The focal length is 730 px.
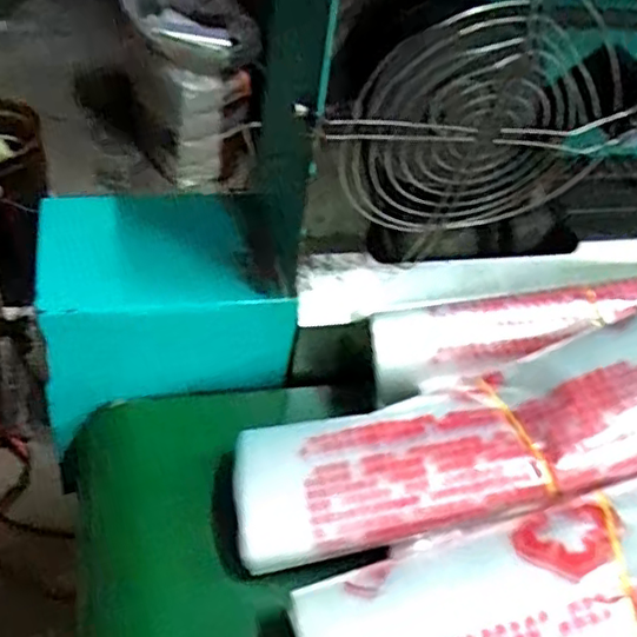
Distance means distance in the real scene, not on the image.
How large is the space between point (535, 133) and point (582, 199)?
17.5cm

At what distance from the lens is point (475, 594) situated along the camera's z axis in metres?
0.36

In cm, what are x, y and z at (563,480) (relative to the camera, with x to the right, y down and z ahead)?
(13.3, 8.8, 40.0)

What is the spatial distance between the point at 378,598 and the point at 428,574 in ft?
0.09

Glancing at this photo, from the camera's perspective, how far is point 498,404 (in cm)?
44.5

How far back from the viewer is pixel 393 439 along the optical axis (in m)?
0.43

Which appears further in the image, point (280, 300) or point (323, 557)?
point (280, 300)

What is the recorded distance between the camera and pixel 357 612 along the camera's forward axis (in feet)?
1.22

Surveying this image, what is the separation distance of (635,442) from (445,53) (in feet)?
0.77

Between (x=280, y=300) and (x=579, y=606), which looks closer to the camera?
(x=579, y=606)

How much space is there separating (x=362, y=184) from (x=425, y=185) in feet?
0.13

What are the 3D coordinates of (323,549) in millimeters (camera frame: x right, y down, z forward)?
(3, 129, 410)

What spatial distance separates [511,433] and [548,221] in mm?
234

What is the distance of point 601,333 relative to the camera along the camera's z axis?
0.46 metres

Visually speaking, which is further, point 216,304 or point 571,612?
point 216,304

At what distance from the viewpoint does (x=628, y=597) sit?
1.133 ft

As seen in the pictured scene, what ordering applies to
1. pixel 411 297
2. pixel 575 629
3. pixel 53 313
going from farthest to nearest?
pixel 411 297
pixel 53 313
pixel 575 629

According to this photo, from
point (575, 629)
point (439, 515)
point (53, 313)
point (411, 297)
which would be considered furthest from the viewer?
point (411, 297)

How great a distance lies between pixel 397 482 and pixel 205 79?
1.47m

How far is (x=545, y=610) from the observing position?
1.144 ft

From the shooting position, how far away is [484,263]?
540 mm

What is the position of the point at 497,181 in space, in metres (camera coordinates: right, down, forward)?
(0.113, -0.086, 0.456)

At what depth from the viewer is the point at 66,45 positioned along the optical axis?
2293 mm
